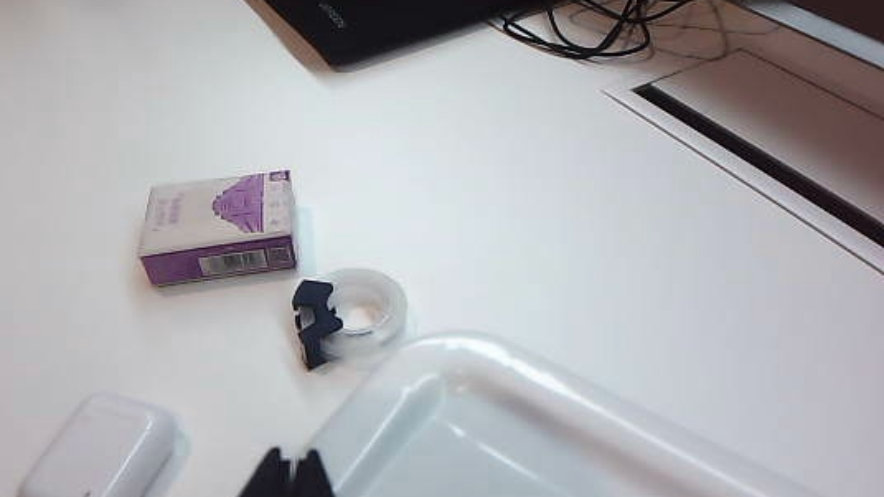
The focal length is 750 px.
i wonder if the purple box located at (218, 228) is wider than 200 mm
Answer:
Nope
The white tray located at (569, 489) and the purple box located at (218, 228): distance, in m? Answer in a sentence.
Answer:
The segment joining the white tray located at (569, 489) and the purple box located at (218, 228) has a length of 0.193 m.
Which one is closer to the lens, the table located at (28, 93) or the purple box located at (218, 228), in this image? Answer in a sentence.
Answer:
For the table located at (28, 93) versus the purple box located at (218, 228), closer to the camera is the purple box.
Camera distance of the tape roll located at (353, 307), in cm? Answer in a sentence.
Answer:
Measured from the camera, the tape roll located at (353, 307) is 34.0 cm away.
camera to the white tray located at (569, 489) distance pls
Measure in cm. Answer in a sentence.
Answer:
The white tray located at (569, 489) has a depth from the camera of 26.7 cm.
